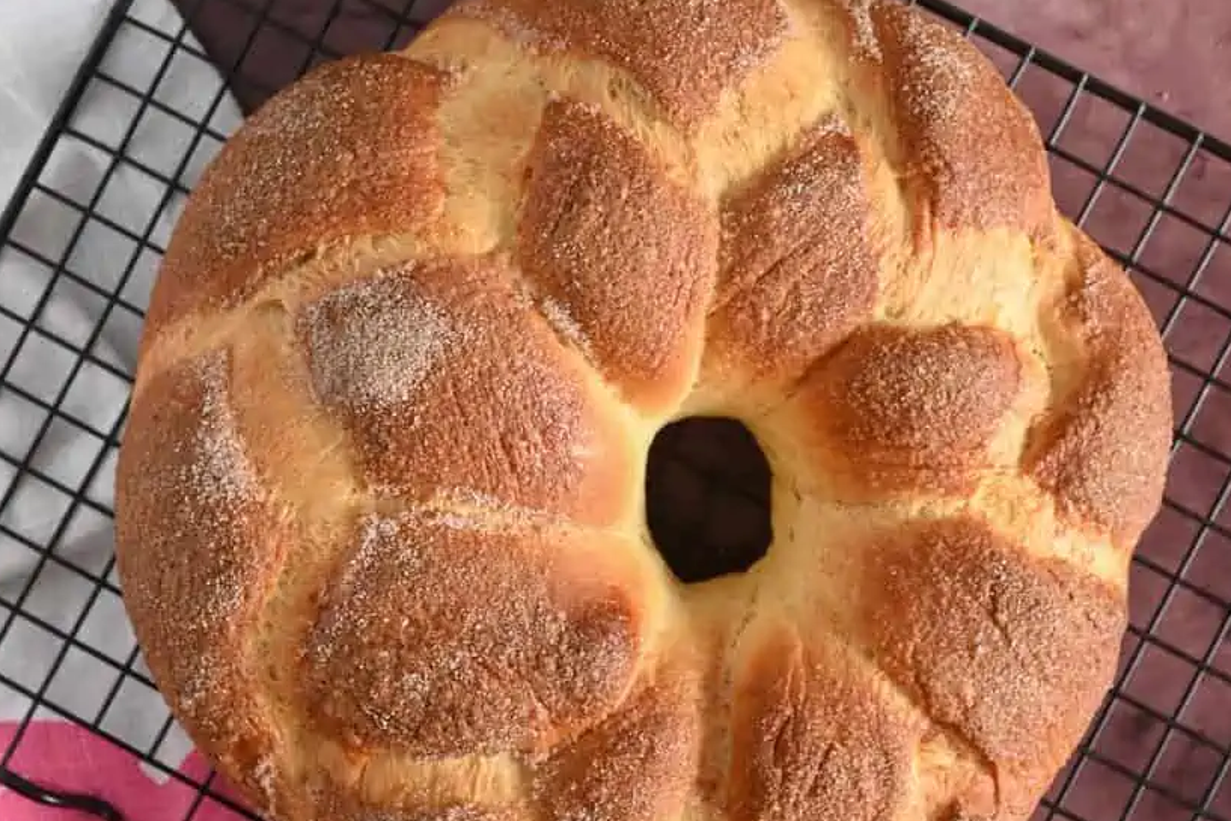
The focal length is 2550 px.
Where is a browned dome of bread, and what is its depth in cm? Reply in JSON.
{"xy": [525, 413], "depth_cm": 59.3}
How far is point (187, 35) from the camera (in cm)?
74.0
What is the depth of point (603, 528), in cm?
61.1
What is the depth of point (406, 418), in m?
0.593
